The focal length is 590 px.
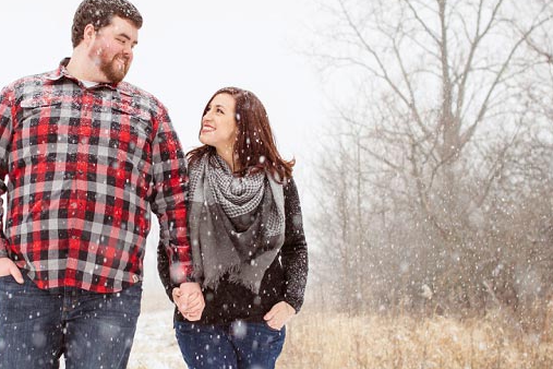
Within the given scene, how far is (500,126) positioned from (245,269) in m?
13.4

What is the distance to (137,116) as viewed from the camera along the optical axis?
8.31ft

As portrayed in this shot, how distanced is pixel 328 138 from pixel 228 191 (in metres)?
17.6

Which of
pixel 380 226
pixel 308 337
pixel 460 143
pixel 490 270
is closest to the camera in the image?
pixel 308 337

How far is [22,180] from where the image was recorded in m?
2.34

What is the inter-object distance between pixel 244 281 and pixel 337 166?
17.4 metres

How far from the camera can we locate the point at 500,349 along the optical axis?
756 cm

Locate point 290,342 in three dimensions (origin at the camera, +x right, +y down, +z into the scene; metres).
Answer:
(0.21, 2.61, 9.88)

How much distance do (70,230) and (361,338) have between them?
7.70 metres

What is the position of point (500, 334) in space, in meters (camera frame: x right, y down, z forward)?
(3.13, 2.15, 8.97)

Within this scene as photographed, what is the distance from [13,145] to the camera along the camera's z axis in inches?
94.0

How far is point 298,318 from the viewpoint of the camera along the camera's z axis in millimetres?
12996

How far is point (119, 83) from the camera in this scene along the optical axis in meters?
2.59

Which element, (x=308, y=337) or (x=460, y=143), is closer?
(x=308, y=337)

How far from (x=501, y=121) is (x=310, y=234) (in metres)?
10.5

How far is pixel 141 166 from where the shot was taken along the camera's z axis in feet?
8.27

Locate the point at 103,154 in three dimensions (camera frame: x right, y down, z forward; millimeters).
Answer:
(-714, -124, 2376)

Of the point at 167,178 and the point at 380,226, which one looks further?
the point at 380,226

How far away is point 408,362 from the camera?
7.41 meters

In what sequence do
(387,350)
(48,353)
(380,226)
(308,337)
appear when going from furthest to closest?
(380,226) → (308,337) → (387,350) → (48,353)

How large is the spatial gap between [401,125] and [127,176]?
1381cm

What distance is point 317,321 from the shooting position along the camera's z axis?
12172 mm
